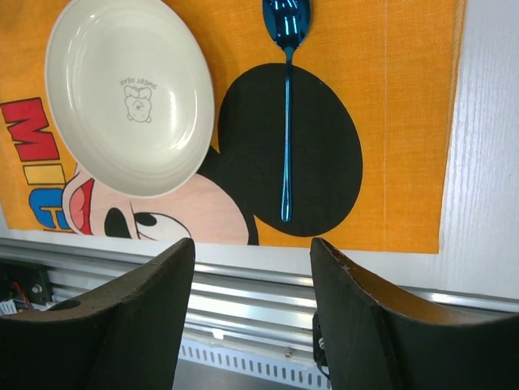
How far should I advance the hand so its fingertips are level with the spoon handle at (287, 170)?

Approximately 13.4 cm

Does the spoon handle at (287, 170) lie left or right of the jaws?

Right

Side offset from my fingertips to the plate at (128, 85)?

13.1 cm left

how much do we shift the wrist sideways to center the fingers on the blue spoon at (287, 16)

2.6 cm right

